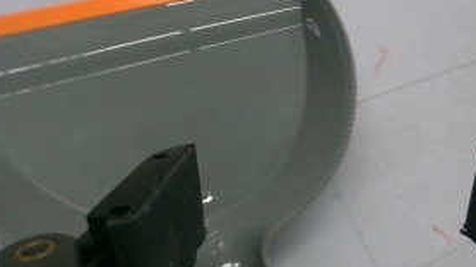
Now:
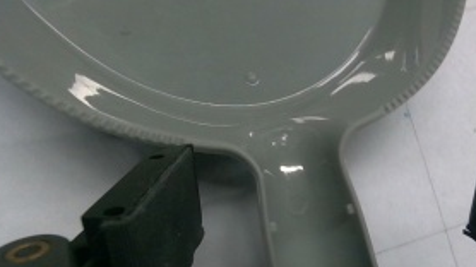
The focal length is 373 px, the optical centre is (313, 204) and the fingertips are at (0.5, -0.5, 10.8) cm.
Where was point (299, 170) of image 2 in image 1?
out of view
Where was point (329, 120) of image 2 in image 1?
[258, 222]
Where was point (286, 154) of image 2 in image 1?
[225, 258]
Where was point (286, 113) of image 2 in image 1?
[230, 220]
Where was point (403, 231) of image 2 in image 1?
out of view
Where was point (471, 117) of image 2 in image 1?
[395, 185]
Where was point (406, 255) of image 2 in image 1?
out of view
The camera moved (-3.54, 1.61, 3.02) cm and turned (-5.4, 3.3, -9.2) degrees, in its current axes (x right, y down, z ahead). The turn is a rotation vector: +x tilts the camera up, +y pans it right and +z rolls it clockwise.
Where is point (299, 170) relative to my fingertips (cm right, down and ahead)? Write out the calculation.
In image 1: out of view, so can't triangulate
Estimated depth ~ 10.6 cm
Right of the camera = (x - centre x) * depth / focal length = (299 - 313) * 10.6 / 373 = -0.4 cm
Down from the camera = (y - centre y) * depth / focal length = (170 - 204) * 10.6 / 373 = -1.0 cm
From the fingertips = (right, down, depth) - fingertips = (-0.4, -1.0, 10.6) - (0.5, -0.5, 10.8) = (-0.9, -0.5, -0.2) cm
Between the fingers? yes
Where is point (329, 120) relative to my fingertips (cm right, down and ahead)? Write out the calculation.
In image 1: (258, 222)
Lens distortion: small
With the camera's turn undone = (258, 222) rotated by (5.4, -3.3, 9.2) degrees = (236, 176)
Parallax in x = 236 - 329 = -93 px
Pixels from centre = 236 - 313 = -77 px
Depth = (focal length * move right - pixels from centre * move ahead) / parallax = (373 * (-3.54) - (-77) * 3.02) / (-93) = (-1320.42 - (-232.54)) / (-93) = -1087.88 / (-93) = 11.7 cm
Right of the camera = (x - centre x) * depth / focal length = (329 - 313) * 11.7 / 373 = 0.5 cm
Down from the camera = (y - centre y) * depth / focal length = (120 - 204) * 11.7 / 373 = -2.6 cm
From the fingertips = (right, down, depth) - fingertips = (0.5, -2.6, 11.7) - (0.5, -0.5, 10.8) = (0.0, -2.1, 0.9) cm
Between the fingers? no
